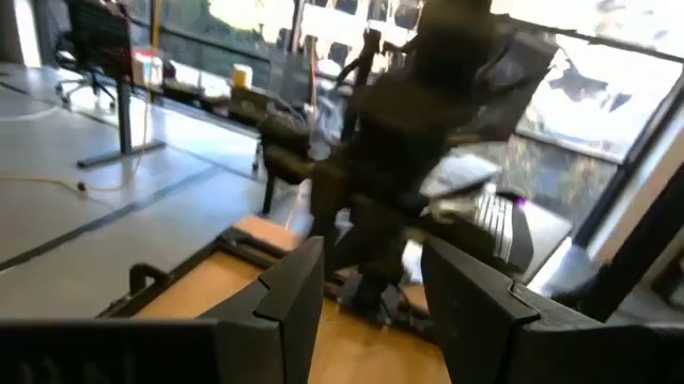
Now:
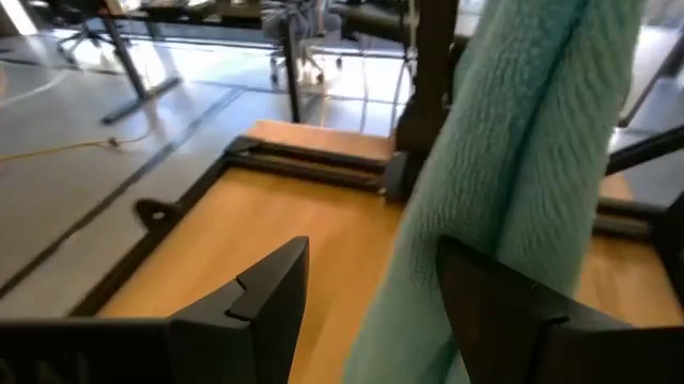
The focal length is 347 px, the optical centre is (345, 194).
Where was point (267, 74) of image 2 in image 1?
[250, 161]
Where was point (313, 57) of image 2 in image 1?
hidden
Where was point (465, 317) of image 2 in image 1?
on the gripper
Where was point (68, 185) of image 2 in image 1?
[16, 217]
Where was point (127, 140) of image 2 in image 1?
[96, 188]
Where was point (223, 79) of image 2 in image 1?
[208, 155]
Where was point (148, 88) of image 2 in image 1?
[134, 145]
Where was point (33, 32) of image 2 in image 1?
[37, 65]
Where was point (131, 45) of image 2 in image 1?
[131, 103]
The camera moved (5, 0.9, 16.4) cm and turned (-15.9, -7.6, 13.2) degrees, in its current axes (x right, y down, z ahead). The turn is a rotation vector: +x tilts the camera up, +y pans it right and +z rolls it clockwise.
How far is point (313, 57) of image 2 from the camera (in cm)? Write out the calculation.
Same point in image 1: hidden, so can't triangulate
Depth by eye ≈ 288.6 cm
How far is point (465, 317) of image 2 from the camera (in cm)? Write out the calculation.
Same point in image 1: it moves with the camera, so can't triangulate
Depth by eye ≈ 8.6 cm
